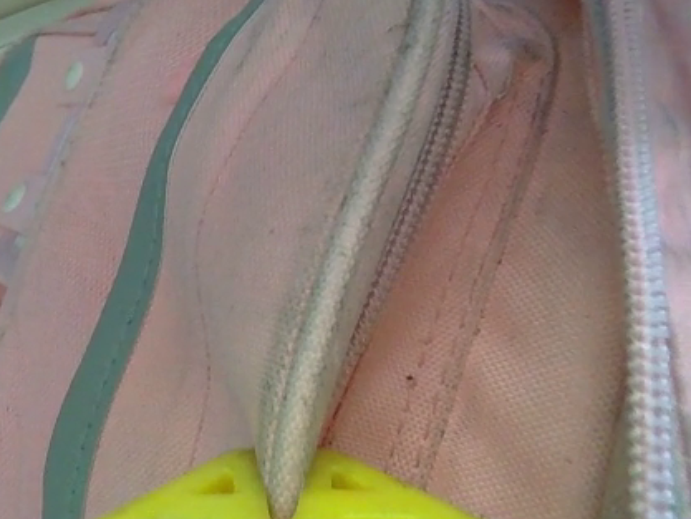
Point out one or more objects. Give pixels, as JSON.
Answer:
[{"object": "grey strip", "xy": [133, 297]}]

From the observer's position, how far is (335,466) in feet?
0.279

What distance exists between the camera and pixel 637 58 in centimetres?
10.0

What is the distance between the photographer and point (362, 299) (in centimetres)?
8.9

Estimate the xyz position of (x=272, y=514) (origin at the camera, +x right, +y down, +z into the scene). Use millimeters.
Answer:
(-8, 29, 73)

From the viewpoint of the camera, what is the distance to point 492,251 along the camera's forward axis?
10.8 cm

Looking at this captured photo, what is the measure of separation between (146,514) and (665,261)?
0.241 feet

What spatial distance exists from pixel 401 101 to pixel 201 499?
59mm

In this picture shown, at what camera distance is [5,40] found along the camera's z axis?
415mm

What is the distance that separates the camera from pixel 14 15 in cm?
42.4

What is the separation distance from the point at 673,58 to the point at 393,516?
0.262 feet

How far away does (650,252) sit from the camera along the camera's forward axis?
0.300 ft

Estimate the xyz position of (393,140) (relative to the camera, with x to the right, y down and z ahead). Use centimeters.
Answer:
(0.7, -1.7, 9.1)

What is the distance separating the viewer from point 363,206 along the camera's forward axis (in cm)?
8.9
